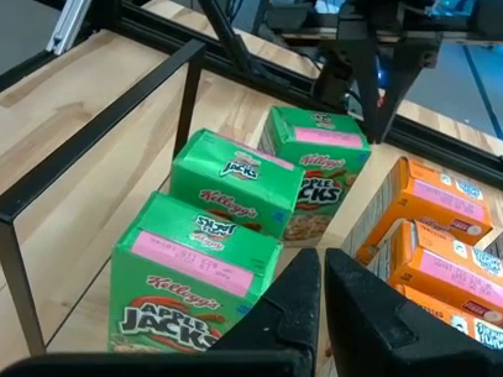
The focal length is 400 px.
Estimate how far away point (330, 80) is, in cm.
60.3
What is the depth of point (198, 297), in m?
0.188
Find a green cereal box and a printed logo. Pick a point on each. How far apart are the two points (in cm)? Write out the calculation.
Green cereal box: pixel (315, 140), depth ≈ 28.4 cm
Printed logo: pixel (239, 167), depth ≈ 23.3 cm
Difference in the image plane ≈ 5.3 cm
Depth difference = 28.4 − 23.3 = 5.1 cm
Straight-line distance = √(difference in the image plane² + depth difference²) = √(5.3² + 5.1²) = 7.4 cm
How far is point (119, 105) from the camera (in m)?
0.218
